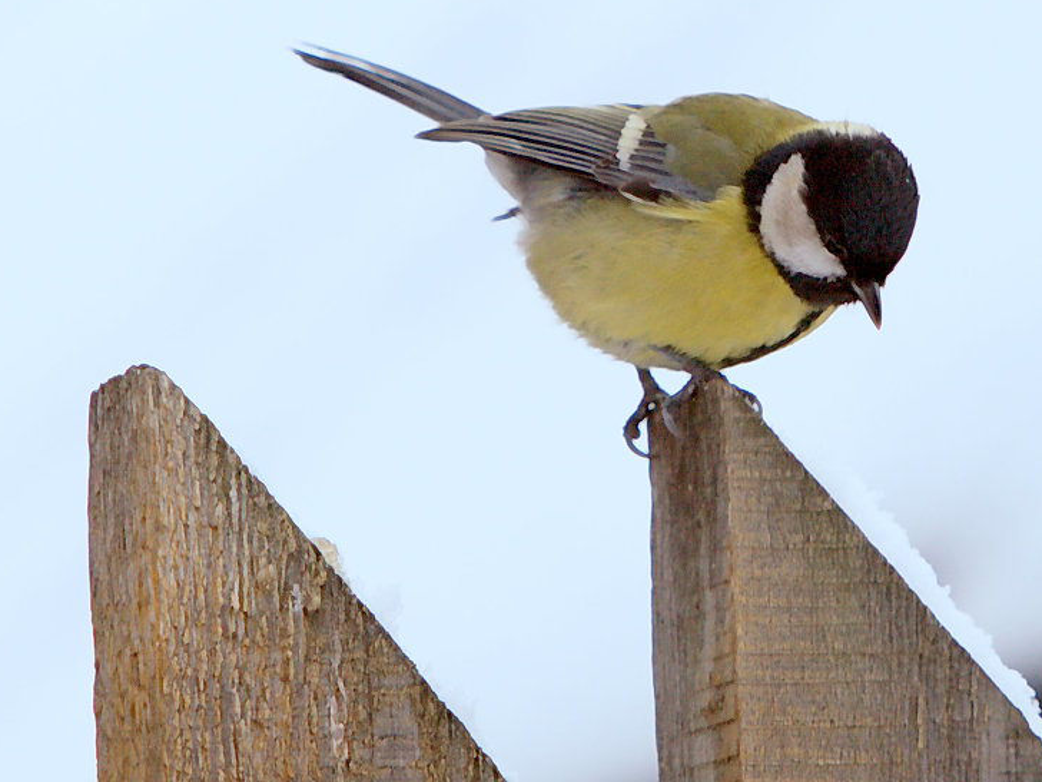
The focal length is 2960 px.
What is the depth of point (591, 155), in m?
0.644
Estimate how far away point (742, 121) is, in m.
0.643
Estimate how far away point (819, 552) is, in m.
0.376
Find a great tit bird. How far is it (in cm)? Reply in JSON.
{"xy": [682, 216], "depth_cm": 61.7}
